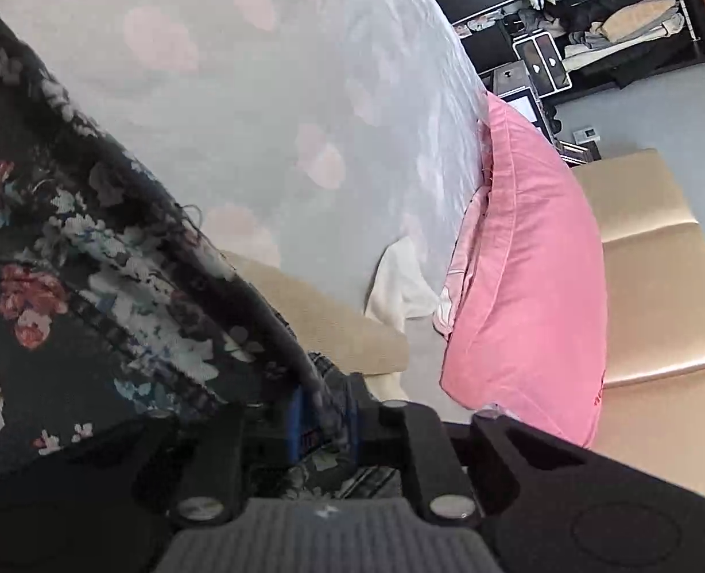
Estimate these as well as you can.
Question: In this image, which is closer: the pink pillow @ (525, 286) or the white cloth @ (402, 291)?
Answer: The white cloth is closer to the camera.

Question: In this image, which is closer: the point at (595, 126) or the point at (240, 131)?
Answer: The point at (240, 131) is closer to the camera.

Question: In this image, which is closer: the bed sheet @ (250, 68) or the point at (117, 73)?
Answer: The point at (117, 73) is closer to the camera.

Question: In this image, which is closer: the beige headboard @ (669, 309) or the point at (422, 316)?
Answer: The point at (422, 316) is closer to the camera.

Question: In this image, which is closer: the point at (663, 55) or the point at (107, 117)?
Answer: The point at (107, 117) is closer to the camera.

